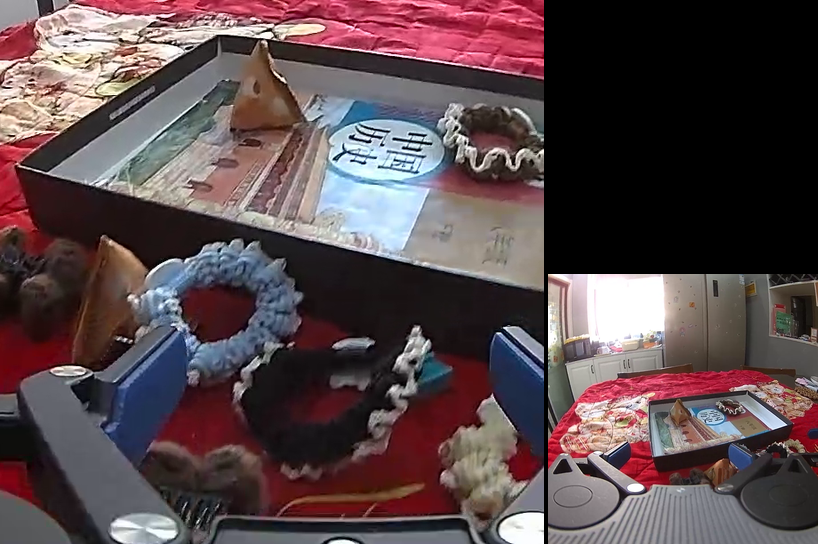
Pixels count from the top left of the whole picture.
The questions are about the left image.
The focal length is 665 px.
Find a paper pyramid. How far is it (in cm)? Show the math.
Position in the image: (263, 102)
Opposite edges: (261, 40), (268, 130)
Size in pixels = sqrt((268 - 261)^2 + (130 - 40)^2) = 90 px
True size ≈ 5.8 cm
Depth = focal length * true size / size in pixels = 665 * 5.8 / 90 = 42.9 cm
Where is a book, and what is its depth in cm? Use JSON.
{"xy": [345, 187], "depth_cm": 37.0}
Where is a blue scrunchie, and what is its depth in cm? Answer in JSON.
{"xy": [226, 296], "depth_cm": 28.9}
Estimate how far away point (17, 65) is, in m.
0.564
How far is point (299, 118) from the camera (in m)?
0.421
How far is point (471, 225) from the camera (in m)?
0.337
